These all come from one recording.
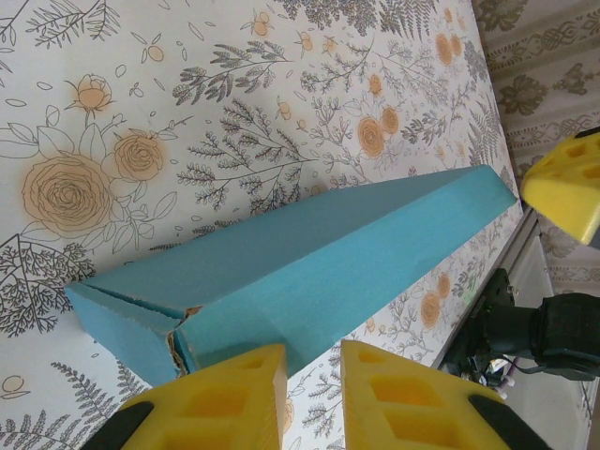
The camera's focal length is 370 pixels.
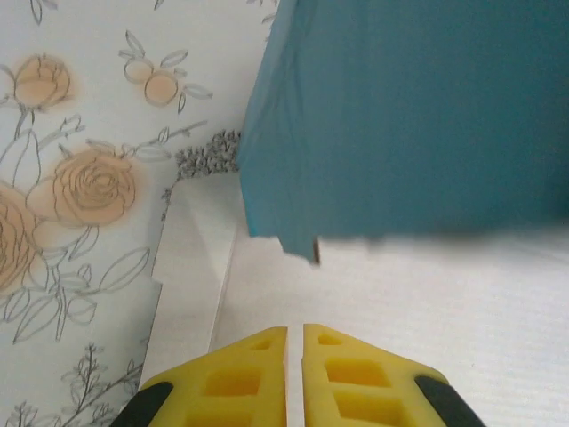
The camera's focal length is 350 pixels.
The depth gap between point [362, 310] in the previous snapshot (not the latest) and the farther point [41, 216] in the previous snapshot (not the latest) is 2 inches.
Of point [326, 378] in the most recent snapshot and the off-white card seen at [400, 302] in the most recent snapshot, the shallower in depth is point [326, 378] in the most recent snapshot.
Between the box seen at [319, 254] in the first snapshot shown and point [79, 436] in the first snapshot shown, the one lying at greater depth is point [79, 436] in the first snapshot shown.
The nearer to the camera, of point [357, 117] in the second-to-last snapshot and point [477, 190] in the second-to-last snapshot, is point [477, 190] in the second-to-last snapshot.
